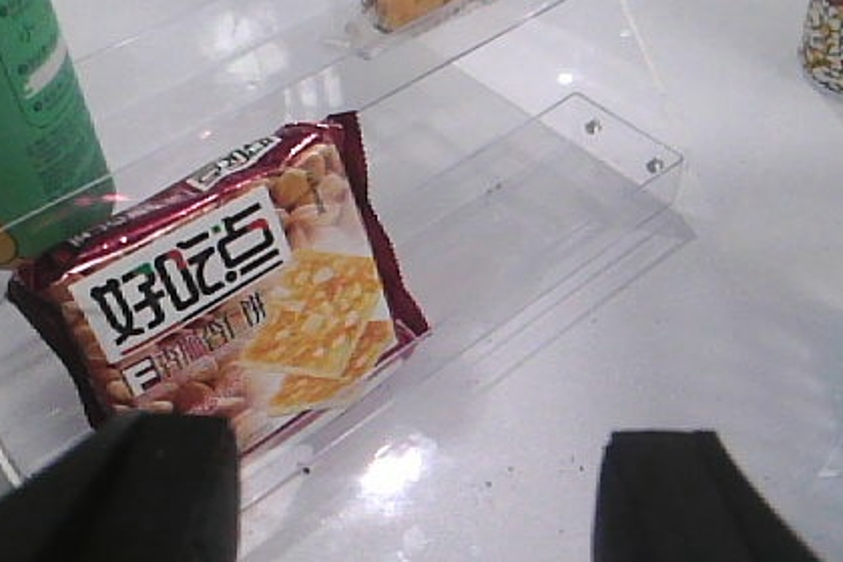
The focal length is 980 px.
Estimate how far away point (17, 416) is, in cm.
45.4
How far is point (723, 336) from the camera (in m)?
0.471
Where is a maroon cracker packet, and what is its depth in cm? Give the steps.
Pixel: (241, 296)
Edge pixels: (79, 392), (380, 227)
Size in the image = √((380 − 79)² + (392 − 227)²) = 343 px
Real size ≈ 13.6 cm
Distance = focal length × real size ÷ size in the image = 980 × 13.6 ÷ 343 = 38.9 cm
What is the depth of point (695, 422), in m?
0.439
